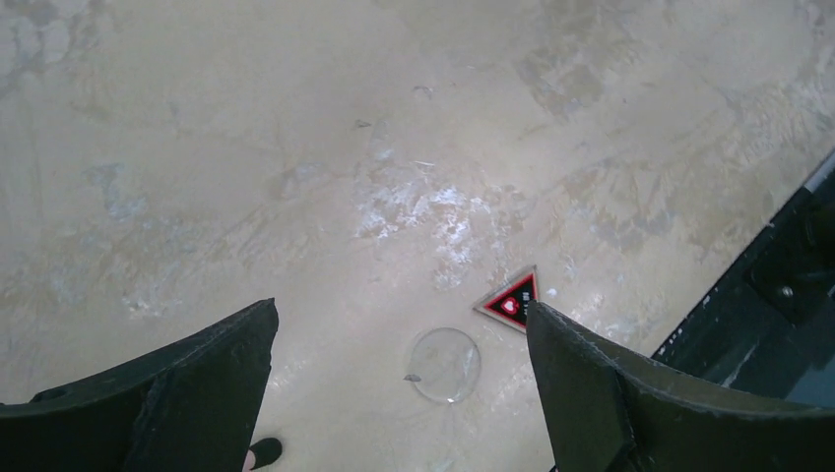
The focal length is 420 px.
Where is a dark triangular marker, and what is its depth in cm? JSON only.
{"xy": [505, 302], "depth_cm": 38.1}
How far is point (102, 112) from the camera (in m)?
0.38
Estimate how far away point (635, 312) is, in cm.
40.0
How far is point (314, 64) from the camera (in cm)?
40.8
